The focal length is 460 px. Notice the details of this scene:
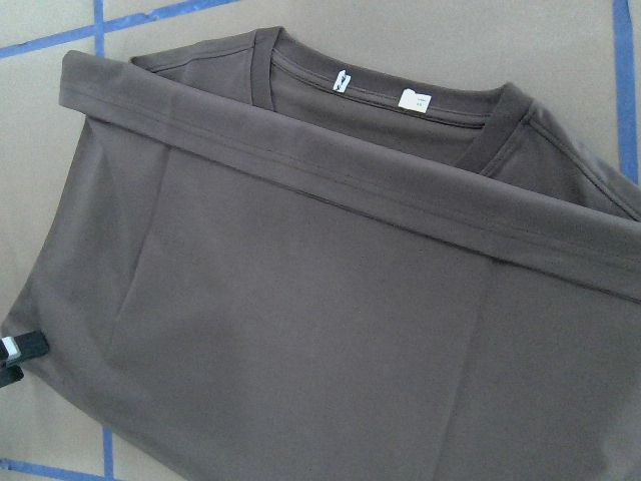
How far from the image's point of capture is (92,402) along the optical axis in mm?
398

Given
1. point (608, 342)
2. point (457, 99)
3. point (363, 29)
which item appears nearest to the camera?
point (608, 342)

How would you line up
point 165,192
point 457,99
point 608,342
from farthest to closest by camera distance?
point 165,192, point 457,99, point 608,342

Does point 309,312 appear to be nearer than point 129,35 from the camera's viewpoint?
Yes

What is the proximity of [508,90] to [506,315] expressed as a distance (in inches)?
5.60

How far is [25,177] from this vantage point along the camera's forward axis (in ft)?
1.40

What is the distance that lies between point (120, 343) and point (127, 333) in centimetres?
1.1

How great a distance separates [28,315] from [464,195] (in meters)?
0.39

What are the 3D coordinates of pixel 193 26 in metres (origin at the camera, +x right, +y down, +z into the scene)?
(-0.102, -0.169, 0.368)

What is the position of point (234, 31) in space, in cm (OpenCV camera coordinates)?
(-6.7, -15.9, 35.5)

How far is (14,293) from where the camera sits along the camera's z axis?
433 millimetres

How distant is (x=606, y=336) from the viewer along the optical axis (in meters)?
0.28

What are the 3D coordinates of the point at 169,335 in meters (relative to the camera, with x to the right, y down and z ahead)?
(-0.123, 0.078, 0.374)

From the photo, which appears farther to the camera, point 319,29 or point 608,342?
point 319,29

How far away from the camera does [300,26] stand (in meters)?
0.34

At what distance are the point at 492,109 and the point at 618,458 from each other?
0.733 feet

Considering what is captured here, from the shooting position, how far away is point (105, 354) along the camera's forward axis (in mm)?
393

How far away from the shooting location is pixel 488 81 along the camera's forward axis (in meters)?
0.30

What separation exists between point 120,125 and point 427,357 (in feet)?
1.01

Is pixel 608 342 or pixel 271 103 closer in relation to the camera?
pixel 608 342

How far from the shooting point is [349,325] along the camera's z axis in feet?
1.07

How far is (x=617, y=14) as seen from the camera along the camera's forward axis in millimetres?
274
